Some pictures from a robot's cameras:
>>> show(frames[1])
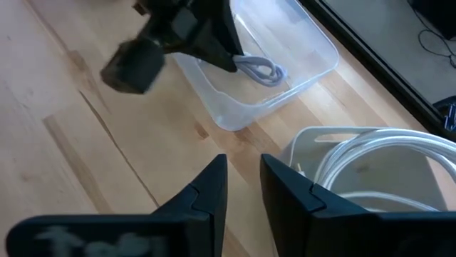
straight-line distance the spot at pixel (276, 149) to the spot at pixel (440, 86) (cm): 218.6
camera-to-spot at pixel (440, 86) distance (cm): 175.2
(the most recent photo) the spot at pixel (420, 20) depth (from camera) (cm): 203.0
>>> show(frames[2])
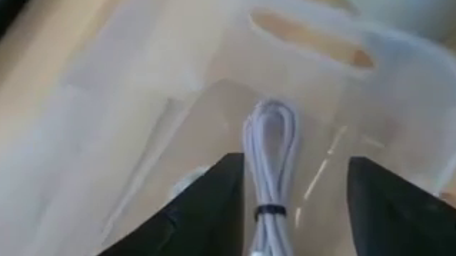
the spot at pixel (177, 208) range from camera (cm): 8.0
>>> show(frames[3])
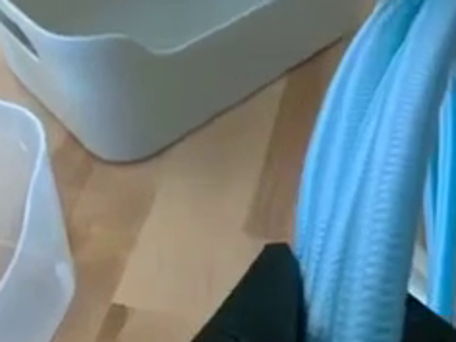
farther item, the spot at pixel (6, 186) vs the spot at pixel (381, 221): spot at pixel (6, 186)
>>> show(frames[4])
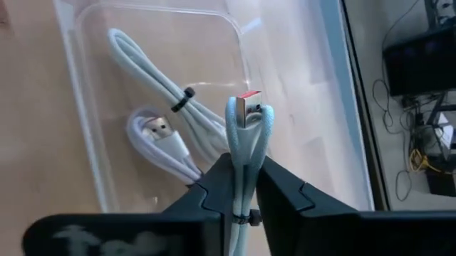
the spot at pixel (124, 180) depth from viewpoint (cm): 14.1
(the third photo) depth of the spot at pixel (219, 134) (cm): 31.6
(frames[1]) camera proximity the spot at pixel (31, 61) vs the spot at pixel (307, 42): spot at pixel (31, 61)
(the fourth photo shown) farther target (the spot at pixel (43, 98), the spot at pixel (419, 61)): spot at pixel (419, 61)
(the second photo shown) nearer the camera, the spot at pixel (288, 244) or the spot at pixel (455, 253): spot at pixel (455, 253)
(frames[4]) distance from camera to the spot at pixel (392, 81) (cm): 222.2
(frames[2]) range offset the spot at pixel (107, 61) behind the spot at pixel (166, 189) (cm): 3.8
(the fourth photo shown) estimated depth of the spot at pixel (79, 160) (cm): 12.9
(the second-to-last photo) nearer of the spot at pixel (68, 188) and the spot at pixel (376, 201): spot at pixel (376, 201)
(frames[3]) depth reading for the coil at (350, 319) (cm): 6.8
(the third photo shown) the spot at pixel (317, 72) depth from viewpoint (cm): 34.4
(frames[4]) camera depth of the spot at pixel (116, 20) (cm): 14.4
